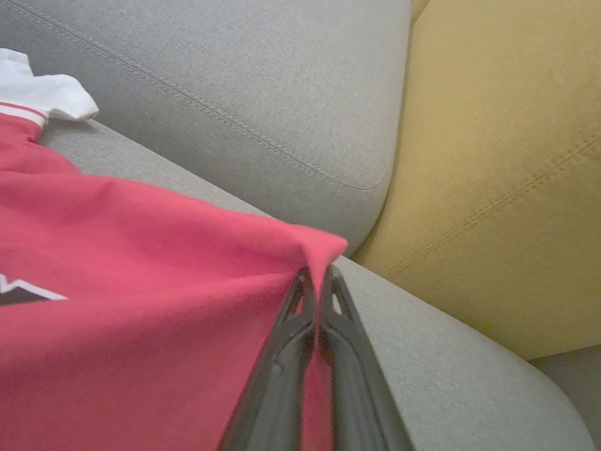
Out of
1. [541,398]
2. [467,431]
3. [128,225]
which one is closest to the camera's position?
[128,225]

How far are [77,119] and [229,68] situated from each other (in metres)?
0.19

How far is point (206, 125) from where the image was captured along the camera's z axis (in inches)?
14.00

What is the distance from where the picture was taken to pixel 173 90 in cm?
34.8

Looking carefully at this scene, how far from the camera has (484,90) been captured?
36.9 cm

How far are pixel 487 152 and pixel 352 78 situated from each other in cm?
26.6

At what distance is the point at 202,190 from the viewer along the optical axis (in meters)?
0.27

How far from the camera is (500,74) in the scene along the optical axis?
0.35 metres

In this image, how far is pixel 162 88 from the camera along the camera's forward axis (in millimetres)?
346

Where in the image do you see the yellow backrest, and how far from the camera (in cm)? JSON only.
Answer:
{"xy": [538, 156], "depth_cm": 25.9}

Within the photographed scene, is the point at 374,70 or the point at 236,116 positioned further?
the point at 374,70

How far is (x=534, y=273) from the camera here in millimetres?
300

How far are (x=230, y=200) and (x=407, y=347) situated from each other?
0.19 meters

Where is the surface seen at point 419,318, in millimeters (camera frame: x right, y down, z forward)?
(107, 83, 266)

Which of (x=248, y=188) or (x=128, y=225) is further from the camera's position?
(x=248, y=188)

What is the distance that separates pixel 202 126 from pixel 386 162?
0.820 ft

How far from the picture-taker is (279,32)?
1.498 feet

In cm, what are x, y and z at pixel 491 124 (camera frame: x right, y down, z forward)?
(20.2, -10.7, 32.4)
